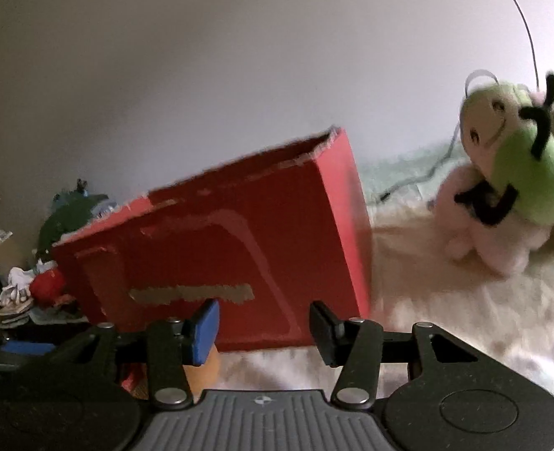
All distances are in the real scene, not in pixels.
**Question:** Please estimate how far point [146, 314] lies from point [247, 83].
**Answer:** Roughly 60.2 cm.

**Question:** For this image, determine the depth of point [421, 87].
**Answer:** Roughly 57.7 cm.

**Question:** By how much does the camera's distance to point [113, 129] exceed its distance to point [71, 349]?
**Answer:** Roughly 76.0 cm.

**Question:** Between point [330, 112] and point [146, 314], which is at greater depth?
**Answer:** Point [330, 112].

**Question:** What distance is point [247, 83] from the camera at?
**Answer:** Roughly 67.9 cm.

**Question:** Can you tell how far point [438, 23] is from the camera?
**Answer:** Roughly 50.2 cm.

**Question:** how far away is point [421, 87] from point [113, 129]
**Answer:** Roughly 85.0 cm.

